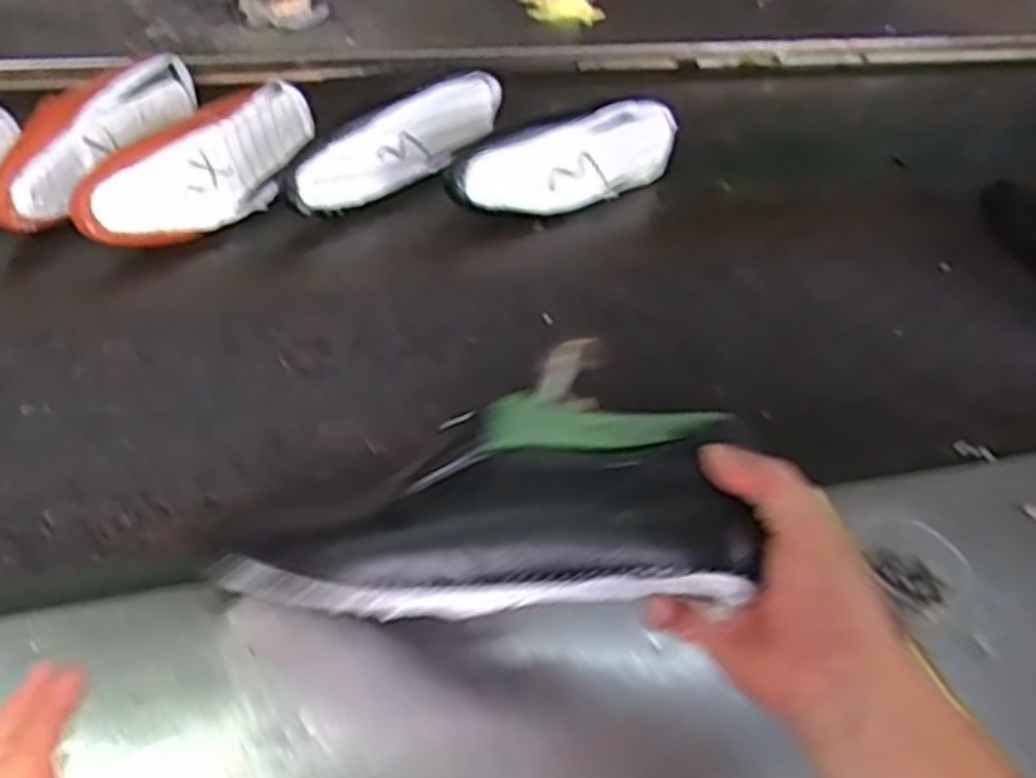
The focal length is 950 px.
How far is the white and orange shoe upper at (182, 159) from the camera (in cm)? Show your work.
Endpoints: (77, 230), (312, 112)
Physical span ≈ 23.9 cm
Span in pixels = √((312 - 77)² + (230 - 112)²) = 263 px
Depth = focal length · physical span / span in pixels = 950 · 23.9 / 263 = 86.3 cm
